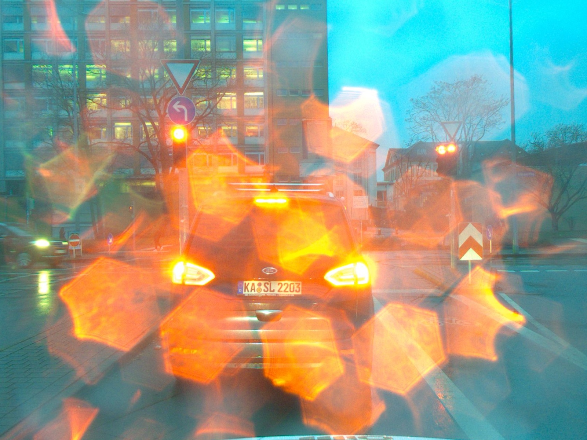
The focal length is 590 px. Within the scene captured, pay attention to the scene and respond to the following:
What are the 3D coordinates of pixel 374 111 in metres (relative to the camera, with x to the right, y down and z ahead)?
(2.17, -2.76, 15.69)

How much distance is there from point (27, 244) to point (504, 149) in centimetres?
1742

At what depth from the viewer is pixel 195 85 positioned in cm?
1260

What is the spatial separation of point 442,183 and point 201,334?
8807 millimetres

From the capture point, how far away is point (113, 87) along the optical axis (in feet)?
40.2

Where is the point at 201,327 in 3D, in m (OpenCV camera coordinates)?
(-0.71, 0.80, 4.65)

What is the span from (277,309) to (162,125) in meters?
8.73

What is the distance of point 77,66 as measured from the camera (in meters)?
12.0

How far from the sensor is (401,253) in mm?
12645

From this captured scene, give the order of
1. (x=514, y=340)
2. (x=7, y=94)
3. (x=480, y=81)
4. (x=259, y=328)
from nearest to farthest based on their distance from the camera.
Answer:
(x=259, y=328) → (x=514, y=340) → (x=480, y=81) → (x=7, y=94)

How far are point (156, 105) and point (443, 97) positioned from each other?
19.7ft

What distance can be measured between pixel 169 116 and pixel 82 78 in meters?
1.83

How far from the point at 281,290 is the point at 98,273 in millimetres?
26156

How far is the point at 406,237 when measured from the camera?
41.2ft

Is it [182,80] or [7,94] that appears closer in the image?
[182,80]

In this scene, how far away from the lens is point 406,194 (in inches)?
497

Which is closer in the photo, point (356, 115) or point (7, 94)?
point (356, 115)

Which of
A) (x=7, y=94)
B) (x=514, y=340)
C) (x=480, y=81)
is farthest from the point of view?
(x=7, y=94)

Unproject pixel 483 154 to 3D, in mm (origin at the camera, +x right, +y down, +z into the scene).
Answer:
(4938, -1622, 15190)

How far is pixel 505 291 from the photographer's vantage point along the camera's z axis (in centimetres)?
1209

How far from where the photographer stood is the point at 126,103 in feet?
40.5

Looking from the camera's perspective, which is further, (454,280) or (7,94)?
(7,94)

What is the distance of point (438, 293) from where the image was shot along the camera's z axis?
12.4m
